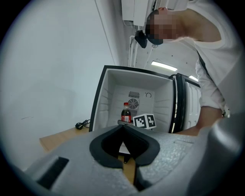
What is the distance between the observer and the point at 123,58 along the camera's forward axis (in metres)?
2.38

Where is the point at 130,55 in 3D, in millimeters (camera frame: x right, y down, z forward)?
(275, -1479, 1737)

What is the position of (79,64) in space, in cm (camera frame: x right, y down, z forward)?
(-45.3, -34.3, 47.8)

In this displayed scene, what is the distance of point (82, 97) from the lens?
2.097 feet

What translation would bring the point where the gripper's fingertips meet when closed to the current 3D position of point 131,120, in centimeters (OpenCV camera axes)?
(4.6, 9.0, 23.2)

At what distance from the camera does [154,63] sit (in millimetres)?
2004

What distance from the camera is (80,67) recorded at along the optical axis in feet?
1.66

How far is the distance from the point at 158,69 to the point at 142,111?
3.91 meters

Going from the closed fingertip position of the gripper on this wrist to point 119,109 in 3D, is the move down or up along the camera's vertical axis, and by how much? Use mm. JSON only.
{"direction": "down", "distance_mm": 47}

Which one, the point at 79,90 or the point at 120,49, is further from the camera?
the point at 120,49

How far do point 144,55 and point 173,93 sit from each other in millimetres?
3166

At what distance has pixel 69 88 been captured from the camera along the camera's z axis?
1.421 ft

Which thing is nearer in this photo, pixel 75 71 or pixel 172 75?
pixel 172 75

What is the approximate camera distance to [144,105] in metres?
0.45

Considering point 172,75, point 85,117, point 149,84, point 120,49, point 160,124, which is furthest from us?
point 120,49

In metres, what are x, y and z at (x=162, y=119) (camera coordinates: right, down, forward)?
(0.236, 0.128, 0.286)

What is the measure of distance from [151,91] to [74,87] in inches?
29.11

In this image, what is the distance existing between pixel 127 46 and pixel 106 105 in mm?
2844

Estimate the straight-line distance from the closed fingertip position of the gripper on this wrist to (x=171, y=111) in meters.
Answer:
0.27

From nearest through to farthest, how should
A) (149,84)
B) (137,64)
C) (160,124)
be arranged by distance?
1. (160,124)
2. (149,84)
3. (137,64)

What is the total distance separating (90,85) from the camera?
2.516 ft

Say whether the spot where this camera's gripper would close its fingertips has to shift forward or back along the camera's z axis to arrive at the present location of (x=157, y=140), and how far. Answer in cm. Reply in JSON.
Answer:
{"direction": "back", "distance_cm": 5.8}

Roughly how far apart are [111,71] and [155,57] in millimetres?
3324

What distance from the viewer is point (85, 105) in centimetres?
70.3

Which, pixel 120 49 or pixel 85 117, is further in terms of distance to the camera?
pixel 120 49

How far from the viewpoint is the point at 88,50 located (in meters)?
0.53

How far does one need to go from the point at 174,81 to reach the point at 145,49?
2.90 m
